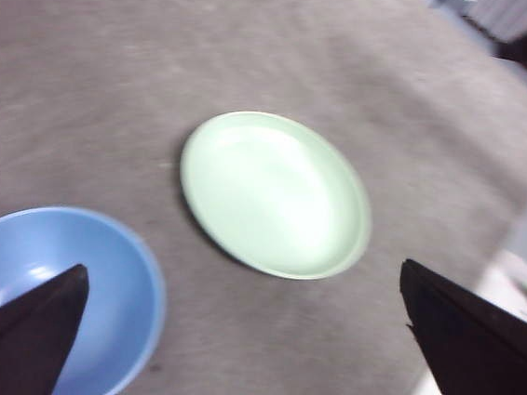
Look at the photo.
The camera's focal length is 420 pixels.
Q1. How far away from the viewer does the bowl sit? Roughly is fine.
A1. 0.32 m

Q2. Determine the physical width of the plate. Roughly is fine.
A2. 0.21 m

